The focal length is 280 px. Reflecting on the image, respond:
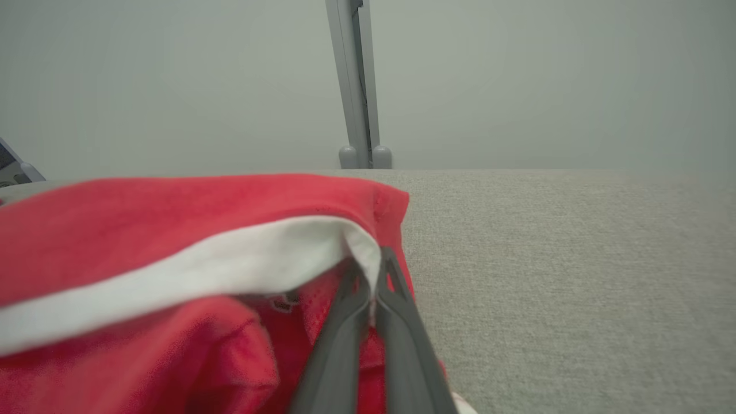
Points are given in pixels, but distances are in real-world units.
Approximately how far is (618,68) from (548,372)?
53.4 cm

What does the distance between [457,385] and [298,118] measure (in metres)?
0.565

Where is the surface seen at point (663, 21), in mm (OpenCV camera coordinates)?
(421, -296, 369)

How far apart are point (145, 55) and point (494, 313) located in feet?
2.407

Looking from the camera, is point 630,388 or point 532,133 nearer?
point 630,388

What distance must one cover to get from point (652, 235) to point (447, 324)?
0.509ft

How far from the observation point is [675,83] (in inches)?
16.32

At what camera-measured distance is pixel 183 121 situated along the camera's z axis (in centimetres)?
61.3

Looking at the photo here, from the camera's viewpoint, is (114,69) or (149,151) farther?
(149,151)

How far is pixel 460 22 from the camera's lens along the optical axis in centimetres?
41.9

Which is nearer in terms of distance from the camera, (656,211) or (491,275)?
(491,275)

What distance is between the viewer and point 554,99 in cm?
46.6

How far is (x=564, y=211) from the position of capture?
0.199 m

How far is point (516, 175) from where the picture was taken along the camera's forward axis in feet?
0.801

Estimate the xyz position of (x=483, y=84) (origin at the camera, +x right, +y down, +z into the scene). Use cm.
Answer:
(19.6, -24.4, 46.9)

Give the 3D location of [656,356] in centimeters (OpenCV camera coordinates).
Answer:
(12.8, 5.6, 11.8)

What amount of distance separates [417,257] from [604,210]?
0.473ft

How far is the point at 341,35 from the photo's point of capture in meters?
0.464

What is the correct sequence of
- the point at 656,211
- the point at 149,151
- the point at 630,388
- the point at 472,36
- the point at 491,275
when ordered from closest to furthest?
the point at 630,388 → the point at 491,275 → the point at 656,211 → the point at 472,36 → the point at 149,151

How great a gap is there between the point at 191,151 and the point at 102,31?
262 mm

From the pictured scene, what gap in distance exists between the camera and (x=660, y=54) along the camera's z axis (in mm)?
395

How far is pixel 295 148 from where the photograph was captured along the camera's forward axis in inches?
24.25

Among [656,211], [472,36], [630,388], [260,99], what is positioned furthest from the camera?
[260,99]
